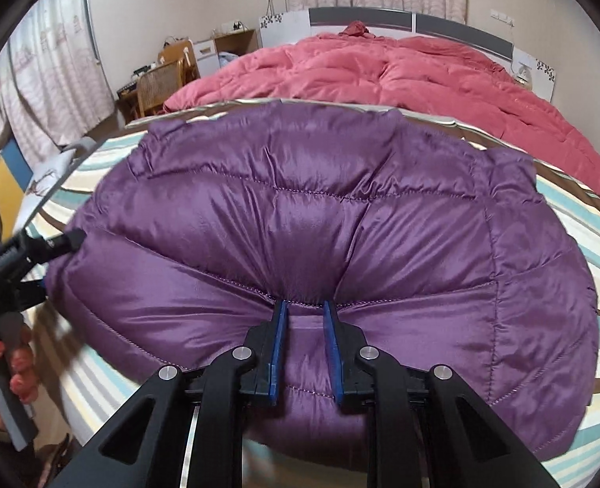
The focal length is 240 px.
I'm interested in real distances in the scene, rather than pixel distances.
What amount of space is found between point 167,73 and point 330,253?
1.578 m

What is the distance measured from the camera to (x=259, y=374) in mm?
71

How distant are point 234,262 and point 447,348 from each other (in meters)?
0.126

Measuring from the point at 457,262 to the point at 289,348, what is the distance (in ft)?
0.353

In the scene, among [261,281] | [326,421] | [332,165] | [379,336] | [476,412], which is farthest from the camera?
[332,165]

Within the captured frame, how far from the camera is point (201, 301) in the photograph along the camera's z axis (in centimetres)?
12.3

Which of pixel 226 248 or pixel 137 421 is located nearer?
pixel 137 421

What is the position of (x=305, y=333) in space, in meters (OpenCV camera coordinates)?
(0.003, 0.045, 0.116)

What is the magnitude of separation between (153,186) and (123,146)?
434 millimetres

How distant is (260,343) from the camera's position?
0.290 ft

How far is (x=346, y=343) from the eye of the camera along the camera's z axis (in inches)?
3.51

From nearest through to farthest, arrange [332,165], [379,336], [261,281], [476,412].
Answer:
[476,412] → [379,336] → [261,281] → [332,165]

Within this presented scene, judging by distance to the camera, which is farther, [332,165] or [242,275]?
[332,165]

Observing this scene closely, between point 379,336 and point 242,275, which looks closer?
point 379,336

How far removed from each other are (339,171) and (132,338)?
0.540 ft

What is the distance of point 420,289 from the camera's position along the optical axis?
12.5cm

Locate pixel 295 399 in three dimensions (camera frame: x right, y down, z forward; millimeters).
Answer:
(-2, 65, 87)

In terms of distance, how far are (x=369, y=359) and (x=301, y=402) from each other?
0.123 feet

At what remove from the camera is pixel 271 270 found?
135 millimetres

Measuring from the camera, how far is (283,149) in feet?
0.550

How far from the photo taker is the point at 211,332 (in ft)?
0.369

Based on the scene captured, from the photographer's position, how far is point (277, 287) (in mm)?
134

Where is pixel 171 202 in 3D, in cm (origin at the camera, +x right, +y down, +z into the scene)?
(-8.8, -2.9, 14.9)
